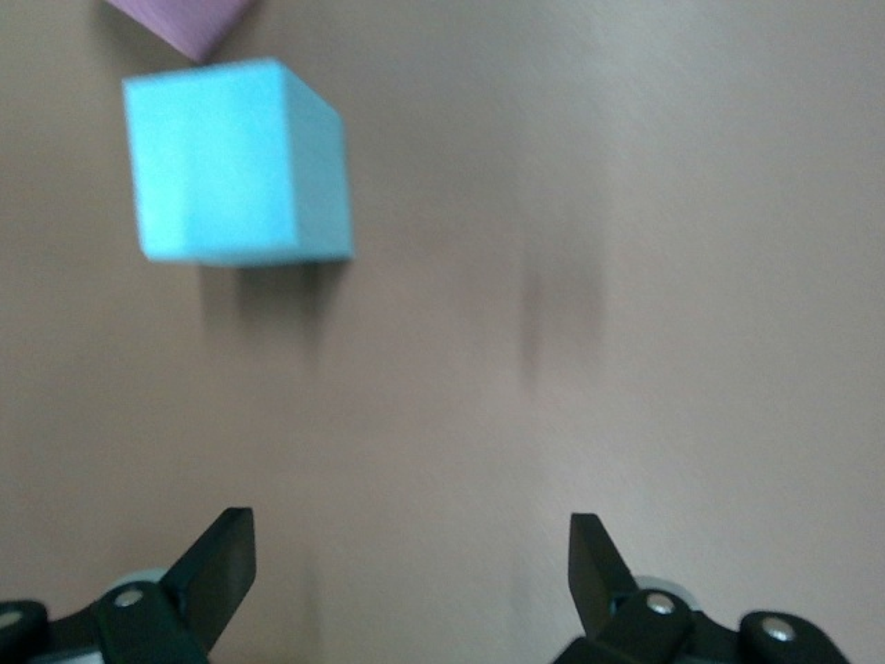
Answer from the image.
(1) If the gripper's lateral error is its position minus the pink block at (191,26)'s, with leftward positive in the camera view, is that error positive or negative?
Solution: Negative
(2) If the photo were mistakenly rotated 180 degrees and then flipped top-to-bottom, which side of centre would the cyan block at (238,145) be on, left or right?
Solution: Right
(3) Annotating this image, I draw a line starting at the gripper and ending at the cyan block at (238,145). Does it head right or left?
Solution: Left
